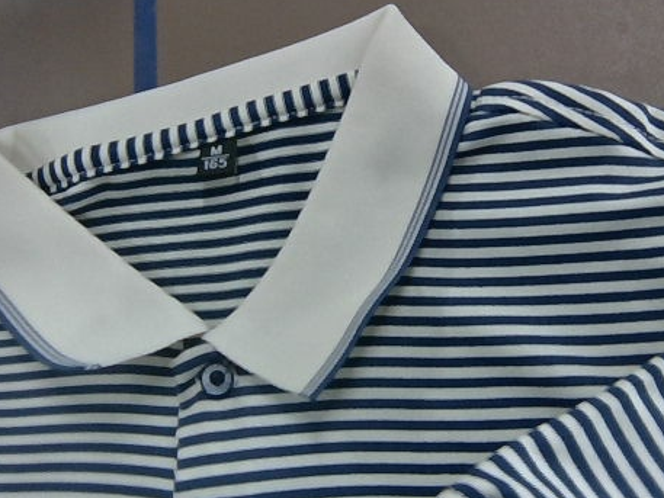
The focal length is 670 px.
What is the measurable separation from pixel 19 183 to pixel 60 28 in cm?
7.6

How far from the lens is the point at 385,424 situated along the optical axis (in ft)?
0.681

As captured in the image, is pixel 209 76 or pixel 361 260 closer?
pixel 361 260

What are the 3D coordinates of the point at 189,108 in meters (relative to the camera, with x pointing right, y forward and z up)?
(-0.052, 0.246, 0.052)

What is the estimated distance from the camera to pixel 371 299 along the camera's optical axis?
0.676 ft

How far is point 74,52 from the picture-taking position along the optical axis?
0.275 m

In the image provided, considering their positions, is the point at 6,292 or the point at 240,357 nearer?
the point at 240,357

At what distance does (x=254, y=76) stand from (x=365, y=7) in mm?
48

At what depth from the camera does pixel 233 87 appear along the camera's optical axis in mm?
244

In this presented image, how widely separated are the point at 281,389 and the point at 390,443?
0.038 m

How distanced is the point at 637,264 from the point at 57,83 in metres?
0.228

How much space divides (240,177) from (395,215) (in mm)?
61

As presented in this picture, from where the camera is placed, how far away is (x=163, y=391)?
230 millimetres

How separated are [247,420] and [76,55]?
0.538 feet

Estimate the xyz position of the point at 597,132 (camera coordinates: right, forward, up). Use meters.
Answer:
(0.081, 0.199, 0.035)

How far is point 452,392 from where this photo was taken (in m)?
0.204

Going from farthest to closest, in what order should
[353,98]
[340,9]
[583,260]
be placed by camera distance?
[340,9] → [353,98] → [583,260]

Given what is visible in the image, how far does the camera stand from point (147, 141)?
0.805ft

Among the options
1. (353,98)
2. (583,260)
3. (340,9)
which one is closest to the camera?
(583,260)

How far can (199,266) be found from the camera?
23.8 centimetres

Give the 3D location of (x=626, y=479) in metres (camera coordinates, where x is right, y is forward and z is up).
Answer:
(0.080, 0.182, -0.063)

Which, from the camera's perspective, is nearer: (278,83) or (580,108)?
(580,108)

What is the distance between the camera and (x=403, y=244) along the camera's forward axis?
21.1cm
